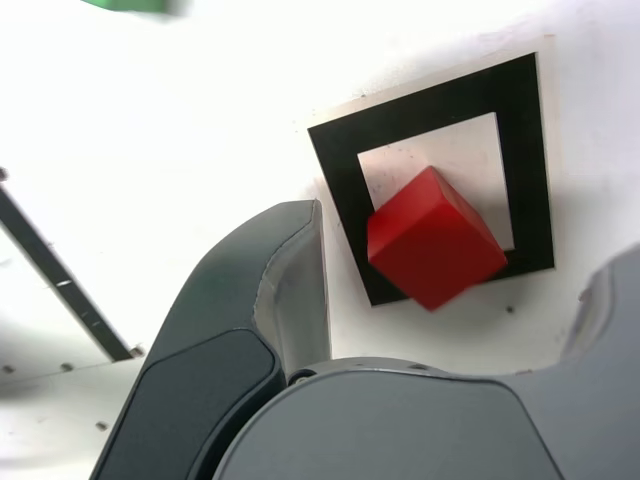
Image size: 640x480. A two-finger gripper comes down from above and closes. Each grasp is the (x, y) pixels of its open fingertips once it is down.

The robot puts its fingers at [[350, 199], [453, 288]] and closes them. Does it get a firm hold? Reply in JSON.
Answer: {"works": true}

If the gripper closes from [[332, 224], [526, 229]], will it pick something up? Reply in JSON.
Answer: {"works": true}

